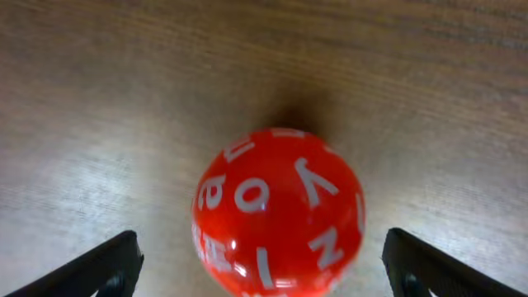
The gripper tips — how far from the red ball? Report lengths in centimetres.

2.1 cm.

